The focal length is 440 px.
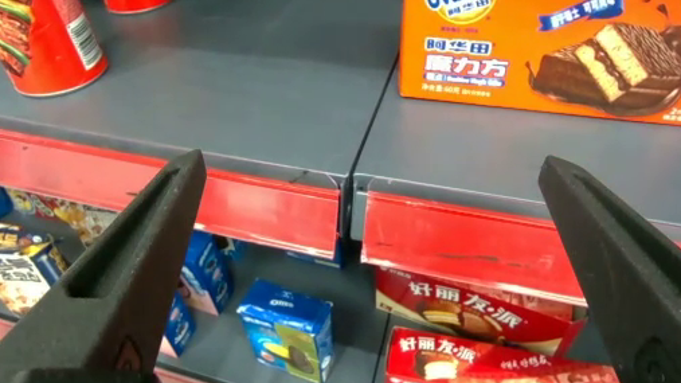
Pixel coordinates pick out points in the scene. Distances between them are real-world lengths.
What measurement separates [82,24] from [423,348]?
0.44 metres

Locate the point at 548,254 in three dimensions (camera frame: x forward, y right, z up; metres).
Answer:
(0.220, 0.105, -0.032)

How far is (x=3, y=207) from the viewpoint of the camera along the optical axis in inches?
31.51

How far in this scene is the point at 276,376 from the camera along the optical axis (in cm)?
58.1

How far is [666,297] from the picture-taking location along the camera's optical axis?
75 mm

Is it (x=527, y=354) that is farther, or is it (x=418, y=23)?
(x=527, y=354)

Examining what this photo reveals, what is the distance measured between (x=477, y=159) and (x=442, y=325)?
415 mm

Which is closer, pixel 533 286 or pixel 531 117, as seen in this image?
pixel 533 286

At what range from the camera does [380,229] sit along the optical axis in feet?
0.79

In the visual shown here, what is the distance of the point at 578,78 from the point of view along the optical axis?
0.831 feet

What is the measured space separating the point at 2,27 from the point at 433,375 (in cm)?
48.2

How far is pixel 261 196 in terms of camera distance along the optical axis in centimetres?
25.5

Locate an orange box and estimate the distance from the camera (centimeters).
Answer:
[590,26], 23.2 centimeters

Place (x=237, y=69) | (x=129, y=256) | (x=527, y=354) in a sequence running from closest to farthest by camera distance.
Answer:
1. (x=129, y=256)
2. (x=237, y=69)
3. (x=527, y=354)

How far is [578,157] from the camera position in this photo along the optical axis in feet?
0.80

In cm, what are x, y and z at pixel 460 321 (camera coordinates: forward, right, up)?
(58.2, 15.9, -17.3)

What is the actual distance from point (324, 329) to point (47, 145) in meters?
0.34

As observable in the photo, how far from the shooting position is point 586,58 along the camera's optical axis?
244 mm
